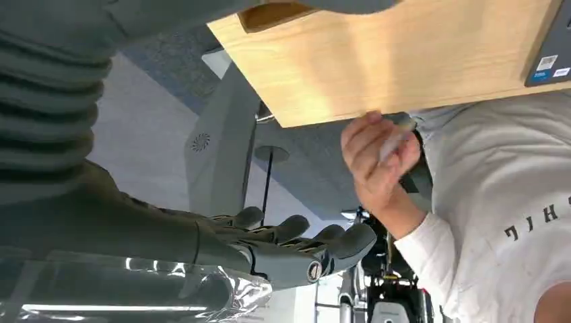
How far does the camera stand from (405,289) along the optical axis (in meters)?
1.692

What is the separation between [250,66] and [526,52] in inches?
14.87

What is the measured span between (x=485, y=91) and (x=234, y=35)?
391 mm

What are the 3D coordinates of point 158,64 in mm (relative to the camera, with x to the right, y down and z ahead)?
(-685, -530, 1556)

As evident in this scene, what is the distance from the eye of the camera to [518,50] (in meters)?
0.377

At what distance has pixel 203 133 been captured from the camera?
1.228 meters

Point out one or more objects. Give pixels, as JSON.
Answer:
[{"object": "card", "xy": [396, 138]}]

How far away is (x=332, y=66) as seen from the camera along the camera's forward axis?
0.440 metres

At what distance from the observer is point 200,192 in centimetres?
109.2

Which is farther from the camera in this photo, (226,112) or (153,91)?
(153,91)

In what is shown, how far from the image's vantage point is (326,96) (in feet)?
1.655

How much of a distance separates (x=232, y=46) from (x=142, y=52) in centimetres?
131.3

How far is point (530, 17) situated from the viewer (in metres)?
0.336

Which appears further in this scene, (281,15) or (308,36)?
(308,36)

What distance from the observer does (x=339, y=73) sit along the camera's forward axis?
1.483 feet

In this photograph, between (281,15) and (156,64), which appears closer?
(281,15)

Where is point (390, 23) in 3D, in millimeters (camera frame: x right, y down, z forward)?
(131, -177, 364)

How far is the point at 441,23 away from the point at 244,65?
27.6 cm
